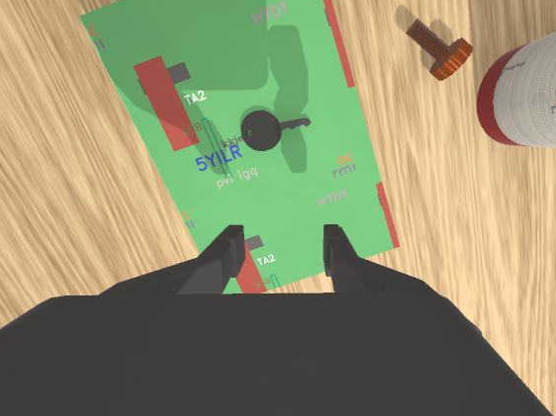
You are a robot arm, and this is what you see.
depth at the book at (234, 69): 14.4cm.
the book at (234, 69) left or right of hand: Left.
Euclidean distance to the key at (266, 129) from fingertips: 7.4cm.
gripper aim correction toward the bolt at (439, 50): 9.7cm right, 10.8cm up.
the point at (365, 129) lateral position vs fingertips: 5.3cm right.
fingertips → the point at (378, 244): 8.7cm.
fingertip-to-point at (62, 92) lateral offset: 15.2cm left.
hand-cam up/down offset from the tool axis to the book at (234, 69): 9.6cm up.
